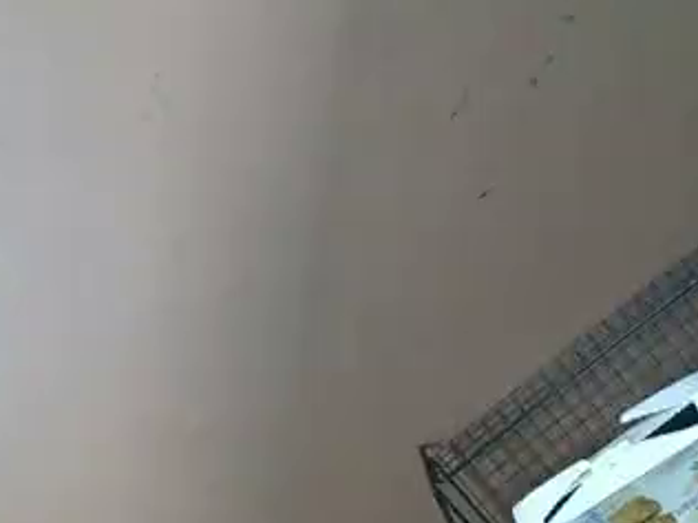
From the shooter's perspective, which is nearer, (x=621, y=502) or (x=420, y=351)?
(x=621, y=502)

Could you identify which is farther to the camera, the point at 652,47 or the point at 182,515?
the point at 182,515

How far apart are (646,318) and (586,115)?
0.139 m

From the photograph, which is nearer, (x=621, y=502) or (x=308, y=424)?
(x=621, y=502)

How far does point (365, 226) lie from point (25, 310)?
0.238 m

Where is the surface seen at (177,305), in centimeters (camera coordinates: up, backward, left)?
(-3.0, -57.3, 11.6)

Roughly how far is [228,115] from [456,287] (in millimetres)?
186

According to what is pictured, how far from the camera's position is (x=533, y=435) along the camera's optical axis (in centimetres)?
58.6

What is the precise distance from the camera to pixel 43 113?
0.554 m

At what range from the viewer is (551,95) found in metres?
0.557

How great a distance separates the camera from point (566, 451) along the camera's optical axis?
0.586m

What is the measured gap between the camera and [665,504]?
533 mm

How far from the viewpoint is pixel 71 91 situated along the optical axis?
0.552 m

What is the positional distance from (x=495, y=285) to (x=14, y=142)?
1.083 ft

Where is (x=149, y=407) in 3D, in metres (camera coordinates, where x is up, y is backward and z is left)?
(-0.102, -0.583, 0.139)

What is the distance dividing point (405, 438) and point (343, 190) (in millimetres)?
174

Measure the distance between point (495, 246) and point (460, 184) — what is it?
4.7 centimetres

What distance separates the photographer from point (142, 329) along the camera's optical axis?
0.575m

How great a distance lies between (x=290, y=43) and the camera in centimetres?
55.0

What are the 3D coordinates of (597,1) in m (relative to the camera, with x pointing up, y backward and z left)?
(0.158, -0.549, -0.151)

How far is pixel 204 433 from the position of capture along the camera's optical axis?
0.586 metres
